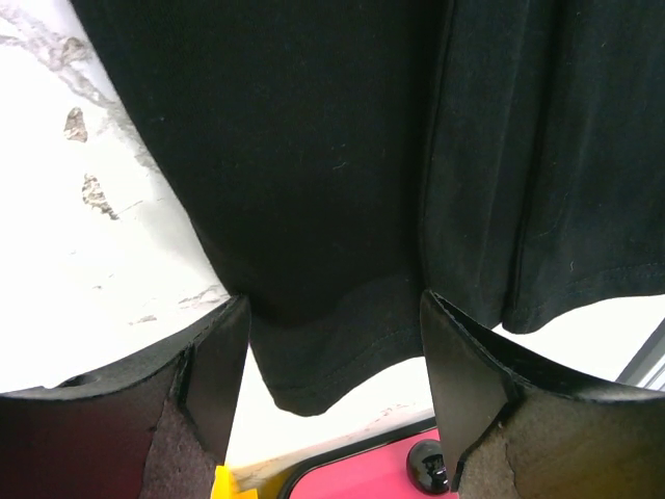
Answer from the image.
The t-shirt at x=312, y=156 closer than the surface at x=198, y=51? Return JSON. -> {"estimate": false}
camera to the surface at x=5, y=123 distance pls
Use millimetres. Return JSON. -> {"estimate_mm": 96}
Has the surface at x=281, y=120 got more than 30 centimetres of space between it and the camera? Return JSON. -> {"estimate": false}
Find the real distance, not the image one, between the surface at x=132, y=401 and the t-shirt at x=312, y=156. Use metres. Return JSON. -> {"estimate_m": 0.082}
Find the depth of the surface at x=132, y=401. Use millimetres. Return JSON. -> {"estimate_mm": 64}
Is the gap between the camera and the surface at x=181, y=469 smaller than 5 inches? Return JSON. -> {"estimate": true}
